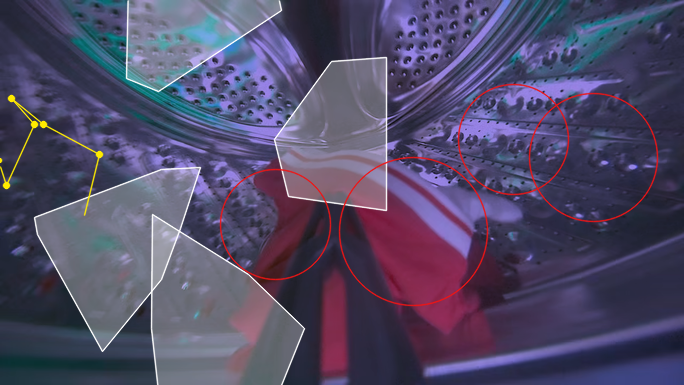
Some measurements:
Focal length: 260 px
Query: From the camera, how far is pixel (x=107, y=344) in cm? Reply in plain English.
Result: That's 13.0 centimeters.
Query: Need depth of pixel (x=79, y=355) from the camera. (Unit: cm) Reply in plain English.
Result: Maybe 12.0 centimeters.
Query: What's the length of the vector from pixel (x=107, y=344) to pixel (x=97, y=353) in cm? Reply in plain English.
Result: Close to 0.5 centimeters.
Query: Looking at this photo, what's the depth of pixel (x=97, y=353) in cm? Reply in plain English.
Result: 12.5 centimeters.
